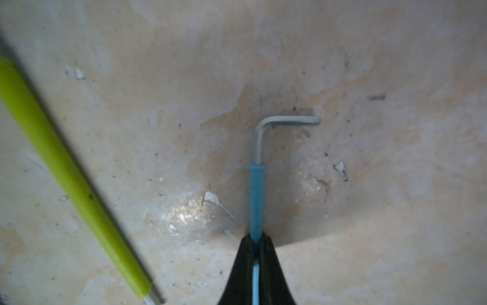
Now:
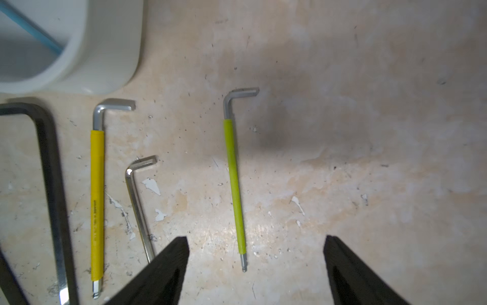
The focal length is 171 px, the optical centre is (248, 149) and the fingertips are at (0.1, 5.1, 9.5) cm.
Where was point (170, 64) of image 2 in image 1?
out of view
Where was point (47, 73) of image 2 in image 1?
out of view
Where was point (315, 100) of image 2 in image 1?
out of view
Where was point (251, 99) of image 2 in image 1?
out of view
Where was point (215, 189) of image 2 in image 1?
[57, 208]
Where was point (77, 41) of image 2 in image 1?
out of view
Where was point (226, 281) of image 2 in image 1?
out of view
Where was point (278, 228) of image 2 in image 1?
[194, 246]
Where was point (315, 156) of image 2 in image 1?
[227, 108]
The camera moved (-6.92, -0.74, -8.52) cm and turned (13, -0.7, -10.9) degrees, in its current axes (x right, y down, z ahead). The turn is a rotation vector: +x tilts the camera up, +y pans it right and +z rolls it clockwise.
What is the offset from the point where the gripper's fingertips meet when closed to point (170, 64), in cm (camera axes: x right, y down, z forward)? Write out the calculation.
In image 1: out of view, so can't triangulate
Depth: about 15.9 cm
Right of the camera: about -7.3 cm
Down from the camera: about -7.4 cm
From the fingertips = (right, down, depth) - fingertips = (-7.3, -7.4, 15.9) - (0.1, 5.1, 9.5) = (-7.4, -12.5, 6.4) cm
Would the fingertips close on that exact spot? no
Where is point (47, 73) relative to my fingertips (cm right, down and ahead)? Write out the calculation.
In image 1: out of view, so can't triangulate
Depth: about 9.7 cm
Right of the camera: about -11.4 cm
Down from the camera: about -4.0 cm
From the fingertips = (right, down, depth) - fingertips = (-11.4, -4.0, 9.7) - (0.1, 5.1, 9.5) = (-11.5, -9.1, 0.2) cm
Would the fingertips close on that exact spot? no
